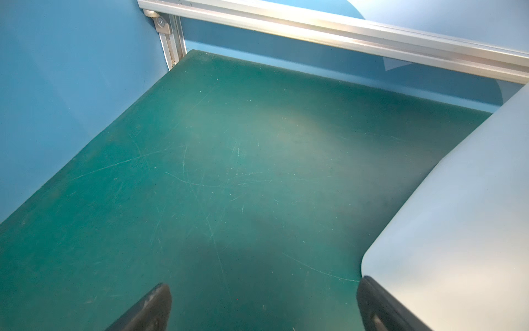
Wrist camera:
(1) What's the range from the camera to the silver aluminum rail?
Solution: That's 26.2cm.
